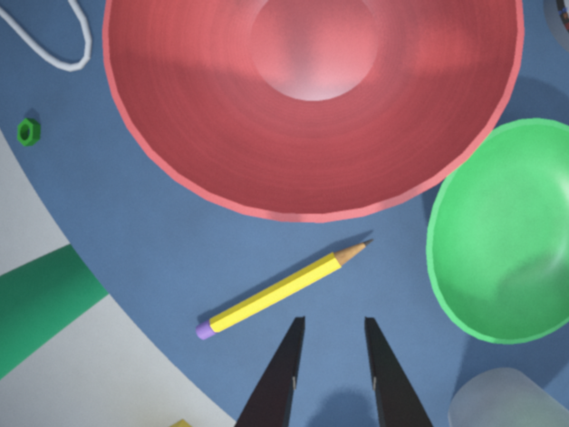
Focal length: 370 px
Operator: For alignment with the nut seen at (x=24, y=131), how much vertical motion in the tool frame does the gripper need in centimeters? A rough figure will do. Say it as you would aloud.
Robot: Nine centimetres up
Operator: how far is the pencil seen at (x=278, y=291) away from the gripper tips
(in centimeters) A rough figure will do. Say it as you would aloud.
Robot: Six centimetres
Operator: What forward distance along the approach axis separates the fingertips from the bowl seen at (x=311, y=95) in centimeters? A rough figure will do. Say it as you would aloud.
Robot: Six centimetres
Operator: With 10 centimetres more along my pointing direction, would I still be short of the bowl seen at (x=523, y=232)? True or false?
Robot: False
Operator: What's the distance from my viewpoint to the nut seen at (x=24, y=131) in centimeters? A rough figure will do. Say it as you would aloud.
Robot: Eighteen centimetres
Operator: In this picture, the bowl seen at (x=523, y=232) is left of the gripper or right?
Robot: Right
Operator: How far left or right of the fingertips is the nut seen at (x=24, y=131) in centimeters? A rough figure will do. Say it as you would aloud.
Robot: Twenty-one centimetres left
